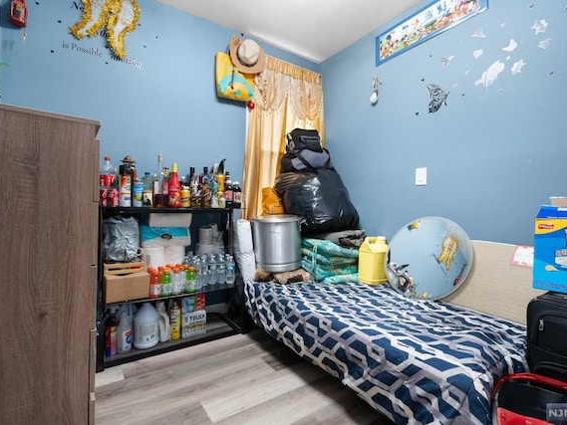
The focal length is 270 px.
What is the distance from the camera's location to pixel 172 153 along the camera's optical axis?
209 cm

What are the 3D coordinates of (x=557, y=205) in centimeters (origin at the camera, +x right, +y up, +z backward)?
(114, 3, -115)

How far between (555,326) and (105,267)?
208 centimetres

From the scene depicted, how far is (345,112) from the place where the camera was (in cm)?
261

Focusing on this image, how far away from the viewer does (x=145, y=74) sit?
197 centimetres

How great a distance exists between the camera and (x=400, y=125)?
2.14 m

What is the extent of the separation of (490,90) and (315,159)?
4.08 feet

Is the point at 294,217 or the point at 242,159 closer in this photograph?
the point at 294,217

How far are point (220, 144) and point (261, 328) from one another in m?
1.57

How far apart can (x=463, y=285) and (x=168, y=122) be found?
2.32 meters

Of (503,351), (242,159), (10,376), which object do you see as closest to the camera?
(10,376)

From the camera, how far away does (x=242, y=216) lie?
2.40 metres

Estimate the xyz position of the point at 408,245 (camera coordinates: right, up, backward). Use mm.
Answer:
(838, -222, -1831)

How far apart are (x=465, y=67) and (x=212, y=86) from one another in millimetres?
1856

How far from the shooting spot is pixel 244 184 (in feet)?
7.93

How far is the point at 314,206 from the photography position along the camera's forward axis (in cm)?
213

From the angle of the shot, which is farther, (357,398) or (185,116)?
(185,116)

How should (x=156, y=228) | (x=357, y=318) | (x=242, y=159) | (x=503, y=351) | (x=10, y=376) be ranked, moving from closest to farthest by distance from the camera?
(x=10, y=376) < (x=503, y=351) < (x=357, y=318) < (x=156, y=228) < (x=242, y=159)

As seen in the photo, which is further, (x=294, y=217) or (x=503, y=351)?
(x=294, y=217)

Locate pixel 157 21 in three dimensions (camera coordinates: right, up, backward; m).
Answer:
(-0.96, 1.46, -2.00)

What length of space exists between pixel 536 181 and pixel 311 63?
2230 millimetres

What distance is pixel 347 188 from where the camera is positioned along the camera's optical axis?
8.52ft

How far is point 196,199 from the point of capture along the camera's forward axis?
1933mm
